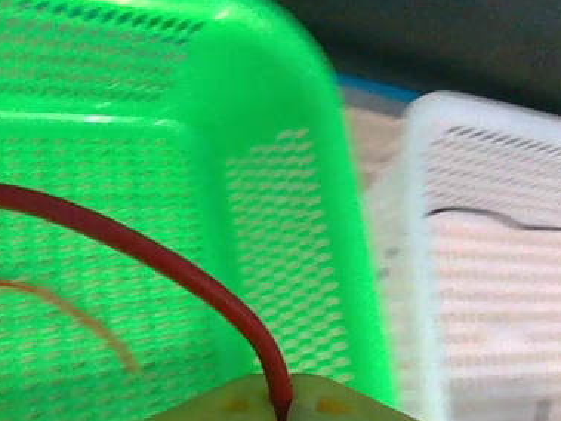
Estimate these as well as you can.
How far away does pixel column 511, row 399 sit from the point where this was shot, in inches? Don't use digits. Seventeen inches.
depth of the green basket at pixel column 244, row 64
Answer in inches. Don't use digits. Twelve inches.
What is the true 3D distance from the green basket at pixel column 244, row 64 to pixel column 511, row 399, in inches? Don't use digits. Twelve inches.
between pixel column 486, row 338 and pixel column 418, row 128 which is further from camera Pixel column 486, row 338.
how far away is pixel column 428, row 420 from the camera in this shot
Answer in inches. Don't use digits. Eleven inches.
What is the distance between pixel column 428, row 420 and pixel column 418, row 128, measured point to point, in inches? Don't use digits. Six inches.
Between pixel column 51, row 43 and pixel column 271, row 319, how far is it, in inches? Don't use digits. Seven inches.
